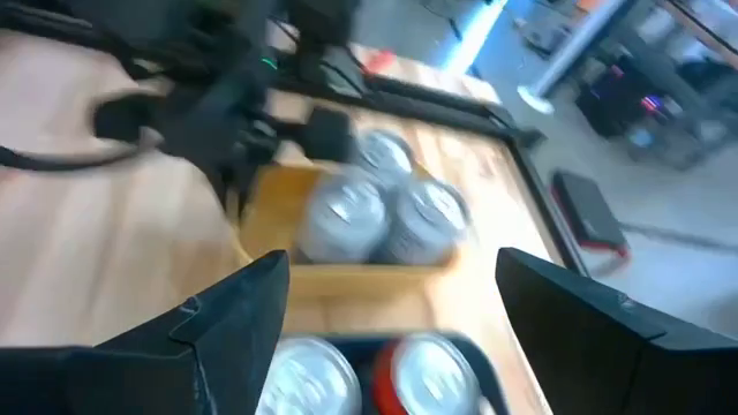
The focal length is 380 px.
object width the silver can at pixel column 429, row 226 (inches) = 2.2
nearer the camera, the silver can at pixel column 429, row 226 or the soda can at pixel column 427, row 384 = soda can
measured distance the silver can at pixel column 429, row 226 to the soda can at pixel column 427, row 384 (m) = 0.121
